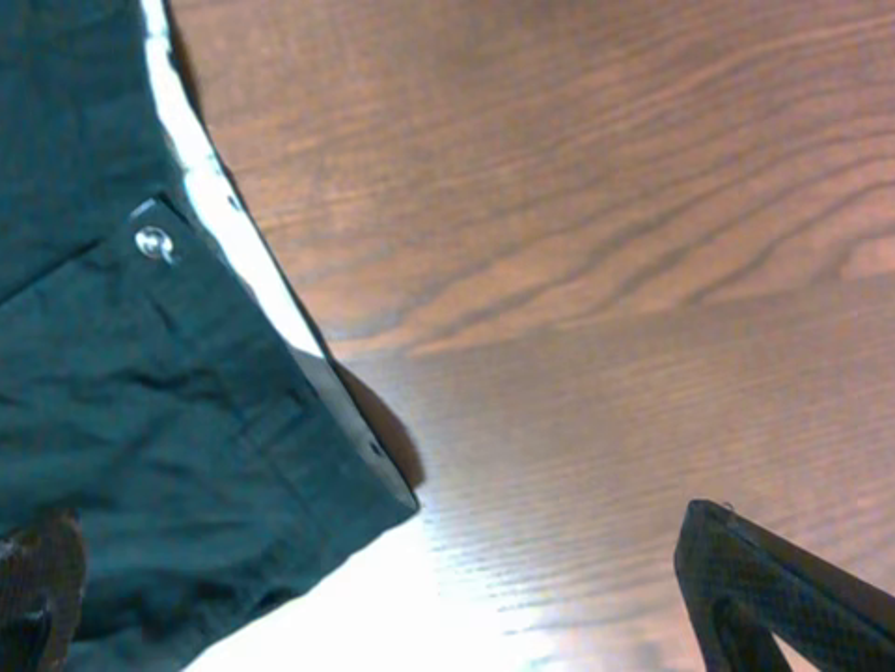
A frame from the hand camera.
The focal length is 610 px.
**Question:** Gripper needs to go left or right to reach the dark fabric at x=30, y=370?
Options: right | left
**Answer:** left

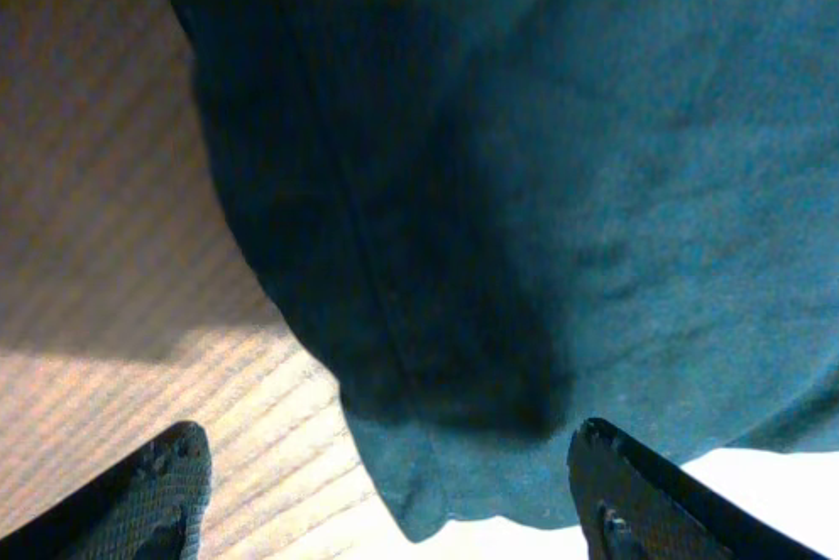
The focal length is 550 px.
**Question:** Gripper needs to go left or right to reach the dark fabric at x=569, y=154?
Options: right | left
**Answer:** right

